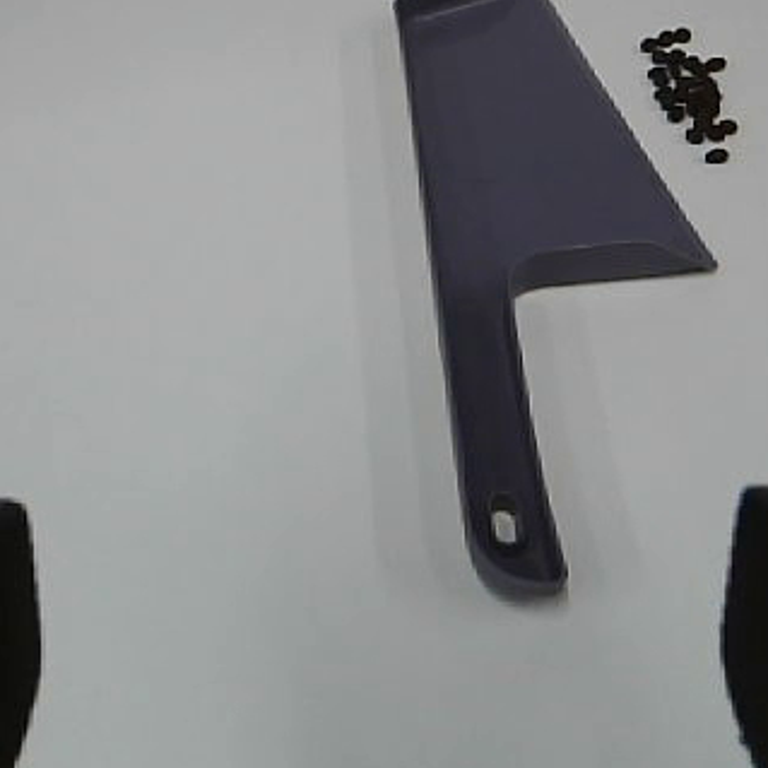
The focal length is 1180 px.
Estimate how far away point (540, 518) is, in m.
0.388
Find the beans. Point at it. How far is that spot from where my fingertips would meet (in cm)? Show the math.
Where the fingertips would meet: at (375, 577), depth ~ 12.1 cm
Beans: at (692, 92), depth ~ 51.7 cm
Forward = object depth - fingertip depth = 51.7 - 12.1 = 39.6 cm
Right of the fingertips ~ 13.7 cm
Down from the fingertips ~ -10.7 cm
Straight-line distance = sqrt(forward**2 + right**2 + down**2) = sqrt(39.6**2 + 13.7**2 + (-10.7)**2) = 43.2 cm
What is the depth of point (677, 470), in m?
0.402
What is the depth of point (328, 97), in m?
0.535
